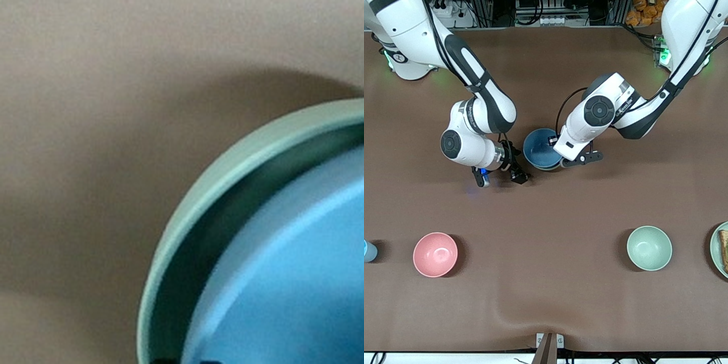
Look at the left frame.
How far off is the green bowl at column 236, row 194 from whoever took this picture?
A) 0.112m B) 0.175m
B
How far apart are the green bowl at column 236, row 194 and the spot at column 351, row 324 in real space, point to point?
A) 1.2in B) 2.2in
B
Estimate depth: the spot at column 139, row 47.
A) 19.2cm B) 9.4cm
A
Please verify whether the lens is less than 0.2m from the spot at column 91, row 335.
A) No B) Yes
A
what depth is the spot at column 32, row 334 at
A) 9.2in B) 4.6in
A
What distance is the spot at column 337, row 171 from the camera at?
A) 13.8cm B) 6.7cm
A
